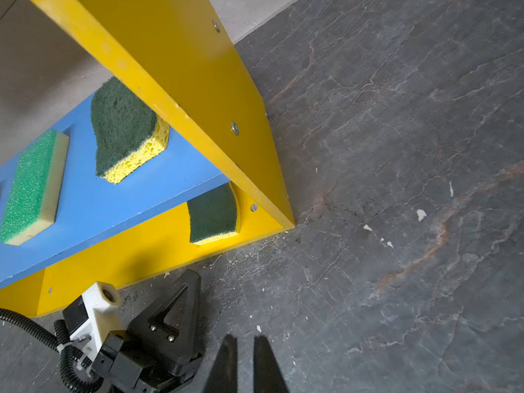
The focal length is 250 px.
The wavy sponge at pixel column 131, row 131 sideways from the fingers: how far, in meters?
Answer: Left by 0.09 meters
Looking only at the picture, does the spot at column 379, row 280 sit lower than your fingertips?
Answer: No
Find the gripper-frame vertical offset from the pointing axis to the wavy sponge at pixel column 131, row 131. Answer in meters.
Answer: Up by 0.05 meters
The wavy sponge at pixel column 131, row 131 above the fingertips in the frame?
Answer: Yes
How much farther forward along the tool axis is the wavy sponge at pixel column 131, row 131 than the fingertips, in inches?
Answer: 6 inches
